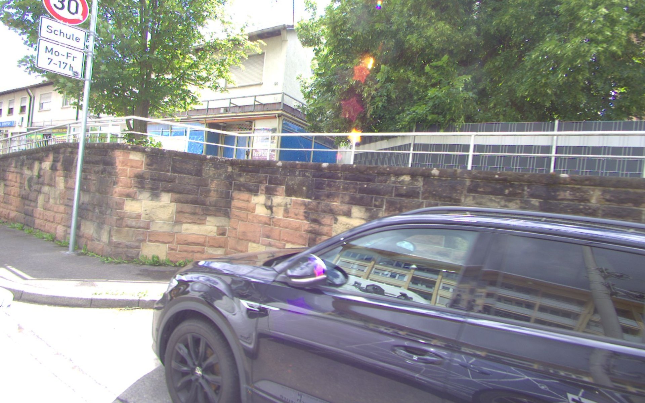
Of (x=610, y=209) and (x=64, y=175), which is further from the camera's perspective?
(x=64, y=175)

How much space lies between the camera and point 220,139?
16.4m

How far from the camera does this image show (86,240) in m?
5.76

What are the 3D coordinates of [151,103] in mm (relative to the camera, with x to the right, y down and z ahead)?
(-5507, -3287, 10595)

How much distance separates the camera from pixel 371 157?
8244mm

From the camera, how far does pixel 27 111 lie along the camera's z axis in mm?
28602

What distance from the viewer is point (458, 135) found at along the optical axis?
401cm

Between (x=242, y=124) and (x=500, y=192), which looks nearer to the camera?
(x=500, y=192)

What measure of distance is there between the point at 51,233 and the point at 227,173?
3.74 metres

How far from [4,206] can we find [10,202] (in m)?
0.34

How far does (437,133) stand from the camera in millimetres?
4188

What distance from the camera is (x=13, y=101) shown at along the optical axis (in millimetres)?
30450

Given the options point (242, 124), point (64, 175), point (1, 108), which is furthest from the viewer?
point (1, 108)

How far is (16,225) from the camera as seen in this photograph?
731cm

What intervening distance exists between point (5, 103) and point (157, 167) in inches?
1540

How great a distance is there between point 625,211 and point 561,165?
117 inches

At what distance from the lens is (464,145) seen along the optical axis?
21.2 ft

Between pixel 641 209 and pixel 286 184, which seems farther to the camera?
pixel 286 184

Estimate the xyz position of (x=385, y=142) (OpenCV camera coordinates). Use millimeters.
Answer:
(1445, -1543, 7764)

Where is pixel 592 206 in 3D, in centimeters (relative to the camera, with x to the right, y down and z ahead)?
(264, -4, 325)

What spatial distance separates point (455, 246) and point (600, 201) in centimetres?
261

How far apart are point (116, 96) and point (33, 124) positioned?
83.6 ft

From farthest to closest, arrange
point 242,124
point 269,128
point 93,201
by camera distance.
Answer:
point 242,124 > point 269,128 > point 93,201
